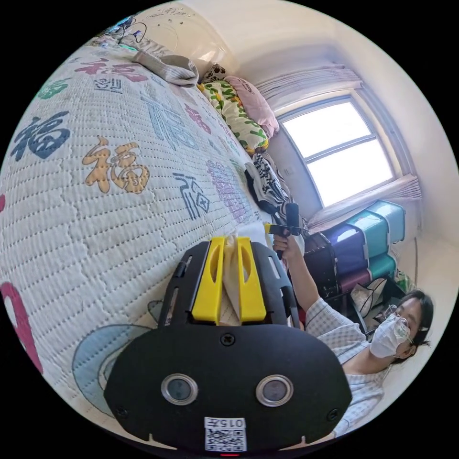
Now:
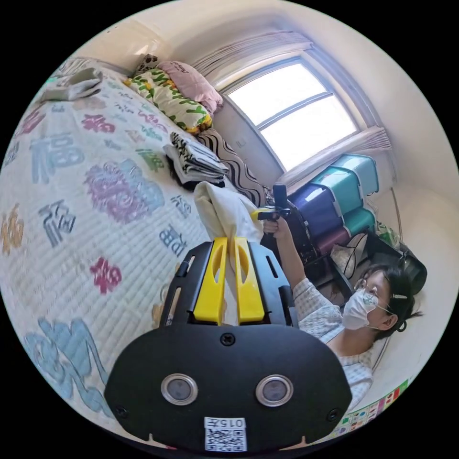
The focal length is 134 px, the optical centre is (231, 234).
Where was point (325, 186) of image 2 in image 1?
[358, 228]
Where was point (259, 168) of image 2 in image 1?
[301, 199]
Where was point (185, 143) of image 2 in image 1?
[268, 167]
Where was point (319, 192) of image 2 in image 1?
[352, 233]
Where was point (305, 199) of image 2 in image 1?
[338, 237]
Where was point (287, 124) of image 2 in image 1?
[332, 162]
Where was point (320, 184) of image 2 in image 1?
[354, 226]
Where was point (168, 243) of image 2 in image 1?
hidden
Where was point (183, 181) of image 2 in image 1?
[259, 199]
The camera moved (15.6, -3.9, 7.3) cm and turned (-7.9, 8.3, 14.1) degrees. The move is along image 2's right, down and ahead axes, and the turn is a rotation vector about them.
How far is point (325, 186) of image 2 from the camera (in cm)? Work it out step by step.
Same point in image 1: (358, 228)
Lens distortion: too large to triangulate
Estimated depth ≈ 92.3 cm
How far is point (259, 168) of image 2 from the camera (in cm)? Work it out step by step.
Same point in image 1: (301, 199)
Lens distortion: too large to triangulate
Estimated depth ≈ 139.5 cm
